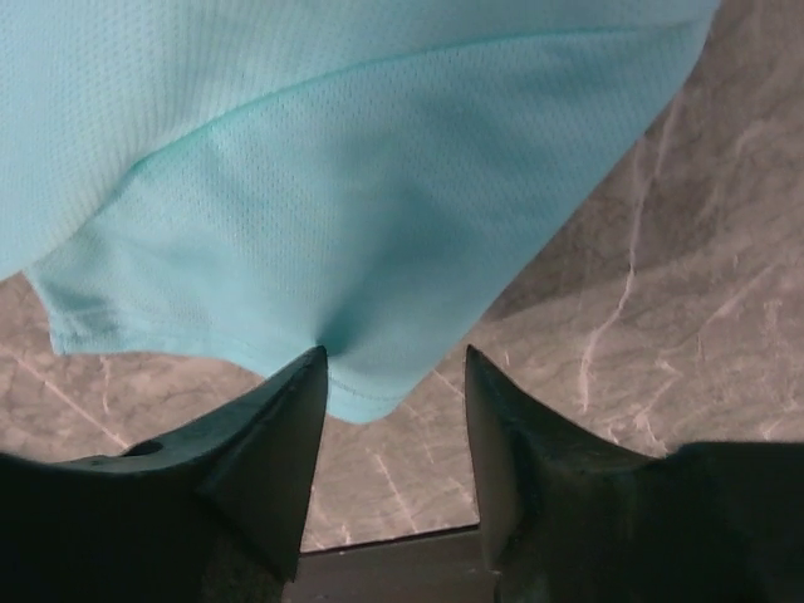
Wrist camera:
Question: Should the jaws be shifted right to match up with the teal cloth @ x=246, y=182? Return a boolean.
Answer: False

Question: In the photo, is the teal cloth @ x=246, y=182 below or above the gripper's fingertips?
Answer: Above

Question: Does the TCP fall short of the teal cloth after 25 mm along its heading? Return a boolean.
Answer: False

